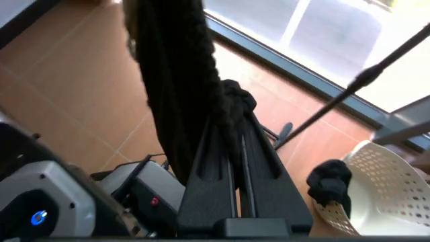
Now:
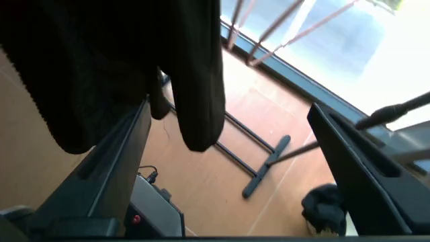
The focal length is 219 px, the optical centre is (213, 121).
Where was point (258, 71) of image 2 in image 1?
[258, 65]
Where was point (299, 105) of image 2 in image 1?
[298, 94]
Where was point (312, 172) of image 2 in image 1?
[315, 156]
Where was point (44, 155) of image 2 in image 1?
[62, 153]
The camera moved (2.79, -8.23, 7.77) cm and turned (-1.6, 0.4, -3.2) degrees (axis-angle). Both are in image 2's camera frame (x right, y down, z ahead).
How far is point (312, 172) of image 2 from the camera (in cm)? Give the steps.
Same point in image 1: (315, 156)
Lens distortion: small
Corrected for the turn = (315, 156) rotated by (1.6, -0.4, 3.2) degrees = (311, 155)
Parallax in y = 155 − 172 = -17 px
Pixels from centre = 155 − 121 = 34 px
Depth = (focal length × move down − pixels from centre × move ahead) ÷ parallax = (219 × (-8.23) − 34 × 7.77) ÷ (-17) = (-1802.37 − 264.18) ÷ (-17) = -2066.55 ÷ (-17) = 121.6 cm
